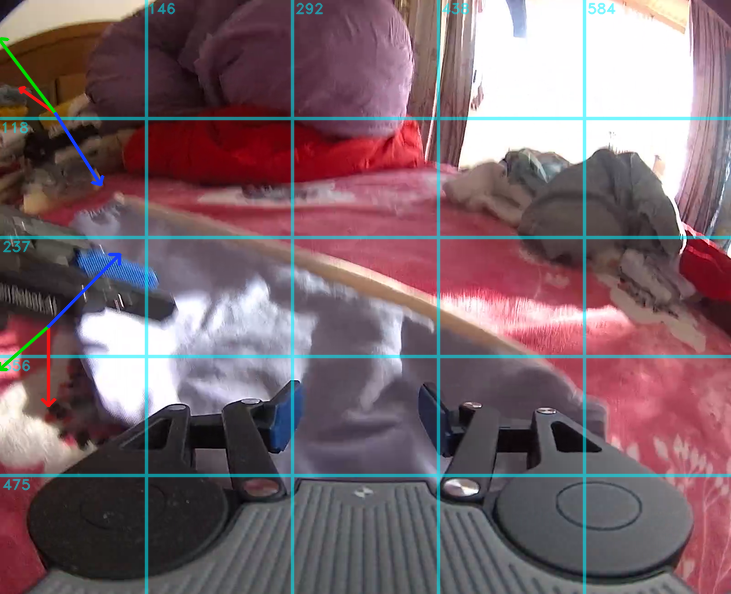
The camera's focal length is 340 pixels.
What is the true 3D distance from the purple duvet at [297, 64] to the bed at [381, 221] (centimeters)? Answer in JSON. {"value_cm": 32.4}
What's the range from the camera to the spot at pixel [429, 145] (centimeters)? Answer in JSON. {"value_cm": 188.6}
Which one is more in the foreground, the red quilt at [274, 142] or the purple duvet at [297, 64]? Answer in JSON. {"value": "purple duvet"}
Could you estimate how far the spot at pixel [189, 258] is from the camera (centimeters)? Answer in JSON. {"value_cm": 27.9}
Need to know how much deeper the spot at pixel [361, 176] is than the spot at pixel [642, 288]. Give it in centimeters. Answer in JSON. {"value_cm": 28.4}
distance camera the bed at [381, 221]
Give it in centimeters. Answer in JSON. {"value_cm": 41.9}
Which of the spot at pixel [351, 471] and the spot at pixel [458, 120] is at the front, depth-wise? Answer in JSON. {"value": "spot at pixel [351, 471]"}
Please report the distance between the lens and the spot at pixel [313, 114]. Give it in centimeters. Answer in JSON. {"value_cm": 53.0}
